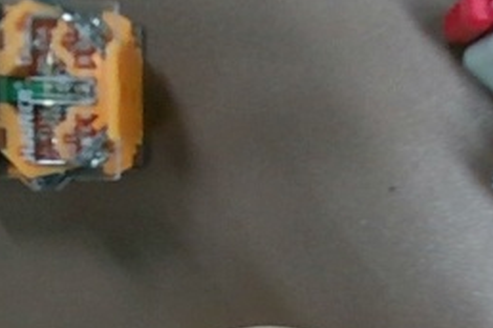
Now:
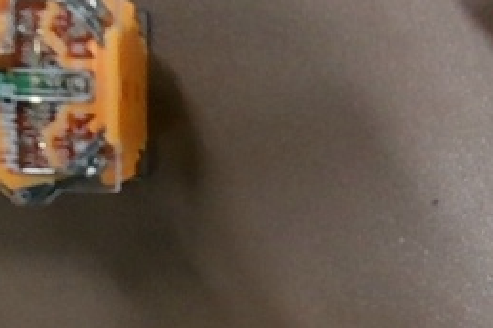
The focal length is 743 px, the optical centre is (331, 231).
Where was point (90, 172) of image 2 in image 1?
[95, 163]
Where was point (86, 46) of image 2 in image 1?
[91, 58]
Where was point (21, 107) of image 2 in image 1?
[37, 109]
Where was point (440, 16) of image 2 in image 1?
[394, 28]
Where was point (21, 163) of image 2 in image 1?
[37, 155]
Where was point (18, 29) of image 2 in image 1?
[34, 44]
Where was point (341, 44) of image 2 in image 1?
[309, 53]
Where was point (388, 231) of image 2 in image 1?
[352, 214]
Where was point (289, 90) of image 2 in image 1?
[265, 92]
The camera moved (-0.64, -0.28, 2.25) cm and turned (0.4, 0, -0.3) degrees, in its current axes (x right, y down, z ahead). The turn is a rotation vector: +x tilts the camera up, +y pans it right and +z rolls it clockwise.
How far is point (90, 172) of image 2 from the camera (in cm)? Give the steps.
Match in image 1: (95, 163)
Lens distortion: small
Without the rotation = (95, 163) rotated by (-0.4, 0, 0.3) degrees = (95, 167)
Disparity in x = 95 - 90 = 5 px, too small to triangulate
Depth ≈ 11.5 cm
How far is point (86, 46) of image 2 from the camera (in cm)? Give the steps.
Match in image 1: (91, 58)
Lens distortion: small
Without the rotation = (91, 58) rotated by (-0.4, 0, 0.3) degrees = (92, 62)
Disparity in y = 62 - 46 = 16 px
Pixels from centre = 62 - 231 = -169 px
Depth = (focal length * move down - pixels from centre * move ahead) / disparity = (743 * (-0.28) - (-169) * 2.25) / 16 = (-208.04 - (-380.25)) / 16 = 172.21 / 16 = 10.8 cm
